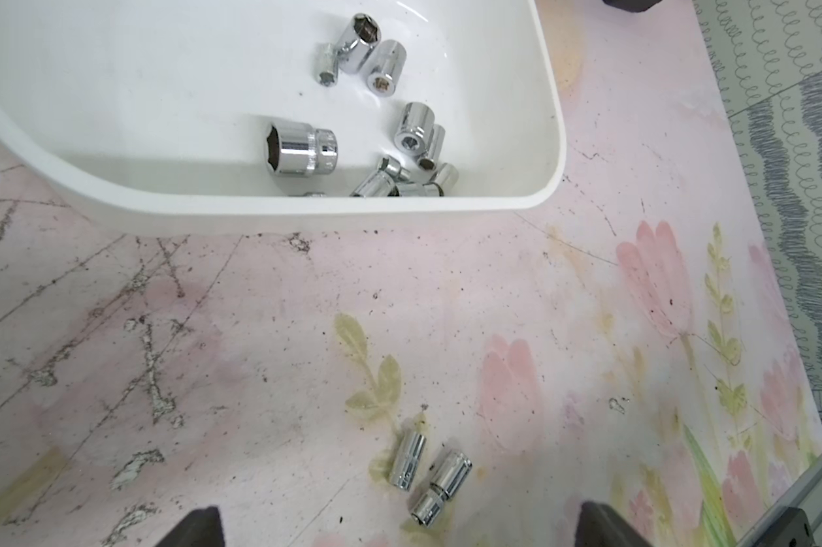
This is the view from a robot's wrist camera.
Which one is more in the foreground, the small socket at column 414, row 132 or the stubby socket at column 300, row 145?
The stubby socket

